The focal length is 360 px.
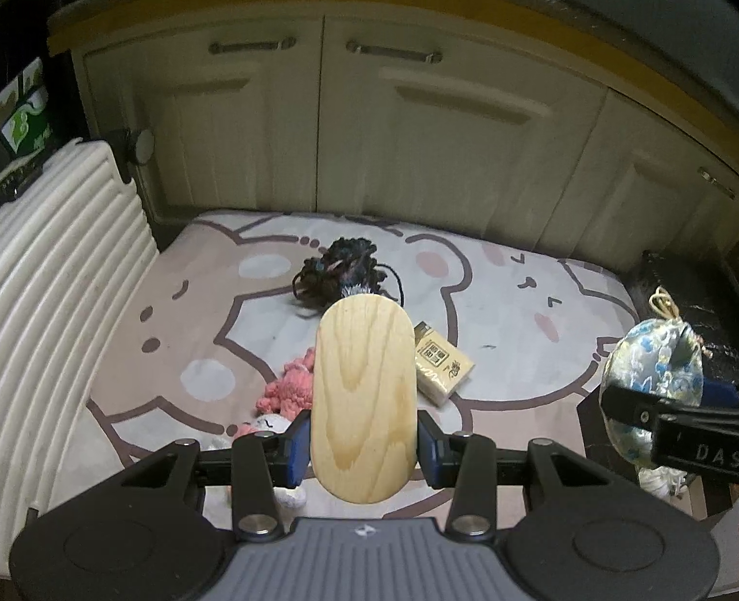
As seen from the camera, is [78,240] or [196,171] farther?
[196,171]

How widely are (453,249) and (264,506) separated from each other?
18.23 inches

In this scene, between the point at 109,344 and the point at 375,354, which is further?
the point at 109,344

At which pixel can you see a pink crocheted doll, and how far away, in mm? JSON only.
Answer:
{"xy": [288, 393], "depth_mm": 291}

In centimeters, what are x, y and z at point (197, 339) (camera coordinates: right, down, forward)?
(-18.8, 4.1, 36.0)

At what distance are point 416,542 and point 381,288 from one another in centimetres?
38.5

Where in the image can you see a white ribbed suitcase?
(40, 291)

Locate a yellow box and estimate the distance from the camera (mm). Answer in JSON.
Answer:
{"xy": [441, 366], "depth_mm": 332}

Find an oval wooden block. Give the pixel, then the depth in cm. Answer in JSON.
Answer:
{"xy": [365, 393], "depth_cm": 11.7}

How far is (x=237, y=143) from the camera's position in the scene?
1.412 ft

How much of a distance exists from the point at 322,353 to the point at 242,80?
0.40 metres

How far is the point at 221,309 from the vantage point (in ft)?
1.27

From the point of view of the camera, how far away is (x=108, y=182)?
311 mm

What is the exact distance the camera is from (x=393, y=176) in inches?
18.84

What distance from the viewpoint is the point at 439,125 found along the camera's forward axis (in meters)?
0.41

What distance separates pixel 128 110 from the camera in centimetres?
37.1

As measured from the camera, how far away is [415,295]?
426mm

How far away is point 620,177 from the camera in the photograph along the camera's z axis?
0.41 m

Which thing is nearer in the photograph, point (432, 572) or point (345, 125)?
point (432, 572)

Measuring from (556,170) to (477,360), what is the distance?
283mm

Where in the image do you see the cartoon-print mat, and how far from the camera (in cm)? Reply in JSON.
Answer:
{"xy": [268, 330], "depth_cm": 37.4}

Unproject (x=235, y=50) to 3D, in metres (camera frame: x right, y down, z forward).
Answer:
(-0.158, -0.298, 0.328)
